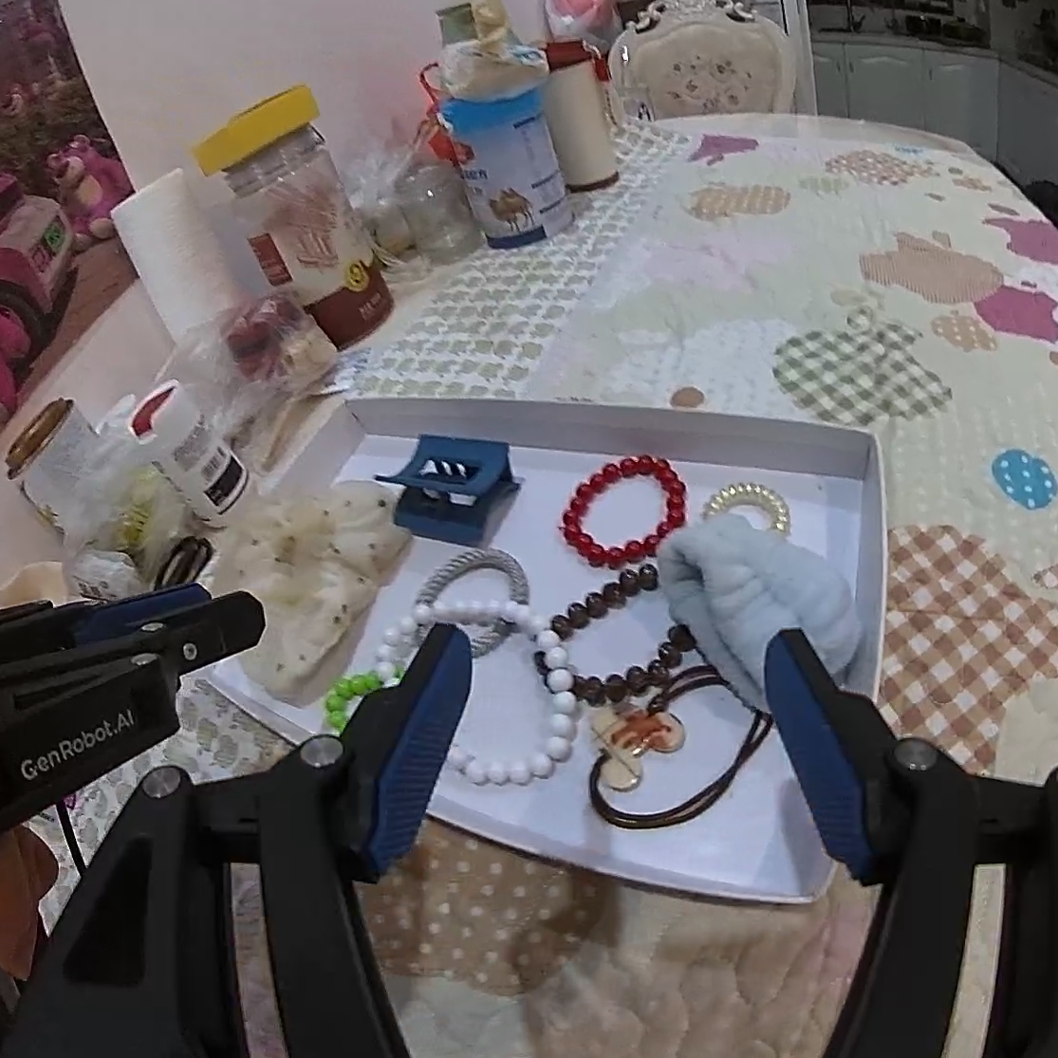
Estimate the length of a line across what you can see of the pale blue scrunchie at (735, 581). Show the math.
True size ≈ 5.9 cm
Edge pixels: (701, 652), (822, 558)
Size in pixels = √((822 - 701)² + (652 - 558)²) = 153 px
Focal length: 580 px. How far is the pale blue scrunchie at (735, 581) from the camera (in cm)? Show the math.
Distance = focal length · true size / size in pixels = 580 · 5.9 / 153 = 22.4 cm
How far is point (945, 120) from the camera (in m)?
2.309
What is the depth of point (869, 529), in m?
0.242
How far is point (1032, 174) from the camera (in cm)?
196.5
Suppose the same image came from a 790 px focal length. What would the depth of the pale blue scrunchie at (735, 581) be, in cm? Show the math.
Distance = focal length · true size / size in pixels = 790 · 5.9 / 153 = 30.5 cm
